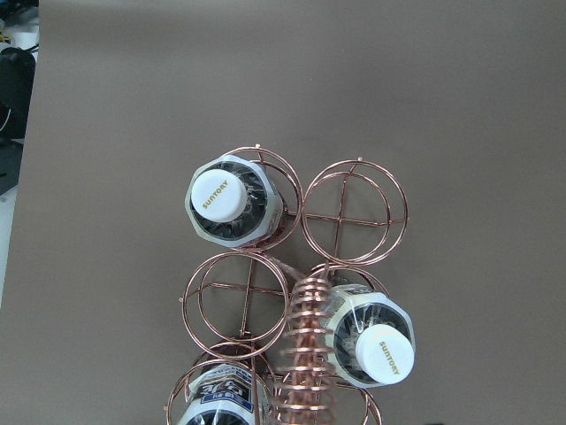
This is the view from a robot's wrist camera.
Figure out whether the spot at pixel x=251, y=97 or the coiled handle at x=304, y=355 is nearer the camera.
The coiled handle at x=304, y=355

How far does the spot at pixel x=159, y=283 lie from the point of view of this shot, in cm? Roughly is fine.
45 centimeters

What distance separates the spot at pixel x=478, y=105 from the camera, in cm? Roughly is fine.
46 centimeters

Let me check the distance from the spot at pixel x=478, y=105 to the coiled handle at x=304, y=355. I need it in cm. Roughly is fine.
35 centimeters

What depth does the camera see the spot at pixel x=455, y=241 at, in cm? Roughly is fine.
45 centimeters

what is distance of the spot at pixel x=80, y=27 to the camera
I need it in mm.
469 millimeters

